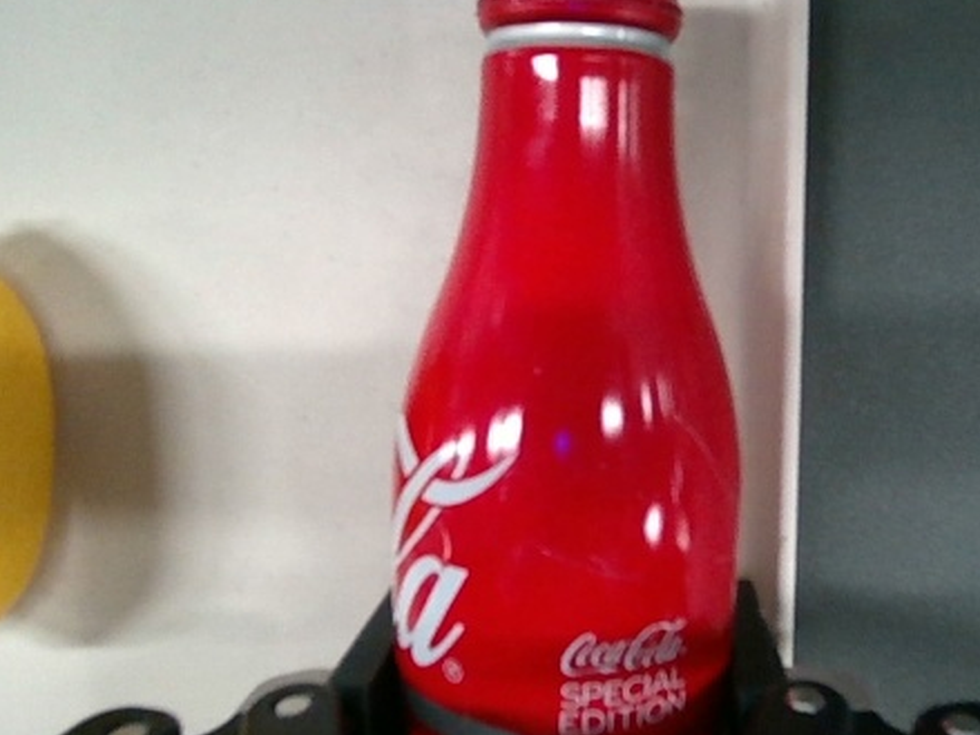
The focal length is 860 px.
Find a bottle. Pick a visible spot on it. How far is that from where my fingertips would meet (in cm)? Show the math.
Where the fingertips would meet: pixel (561, 623), depth ≈ 15.5 cm
Bottle: pixel (568, 506), depth ≈ 10.4 cm
Ahead = object depth - fingertip depth = 10.4 - 15.5 = -5.1 cm
Right of the fingertips ≈ 0.4 cm
Down from the fingertips ≈ -3.2 cm
Distance = √(ahead² + right² + down²) = √((-5.1)² + 0.4² + (-3.2)²) = 6.0 cm
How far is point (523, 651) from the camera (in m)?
0.106
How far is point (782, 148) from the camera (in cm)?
16.2
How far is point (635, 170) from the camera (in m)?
0.110
